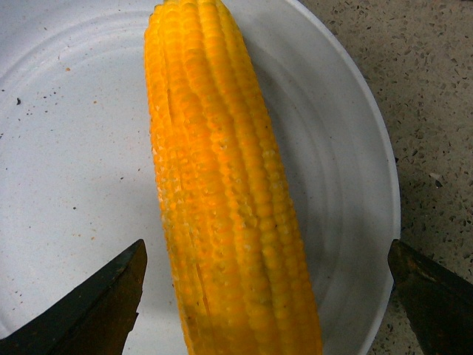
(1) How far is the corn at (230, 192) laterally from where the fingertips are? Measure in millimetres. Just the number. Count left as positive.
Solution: 10
